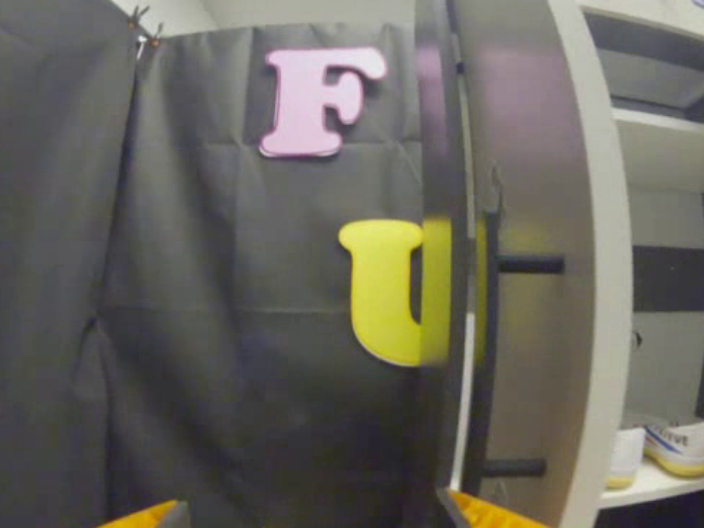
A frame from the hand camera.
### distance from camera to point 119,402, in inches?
32

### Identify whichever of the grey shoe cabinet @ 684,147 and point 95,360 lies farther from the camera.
point 95,360

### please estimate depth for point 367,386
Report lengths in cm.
87

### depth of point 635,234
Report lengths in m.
0.68

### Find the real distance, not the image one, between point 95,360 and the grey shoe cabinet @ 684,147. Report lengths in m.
1.09

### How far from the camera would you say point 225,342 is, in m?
0.89

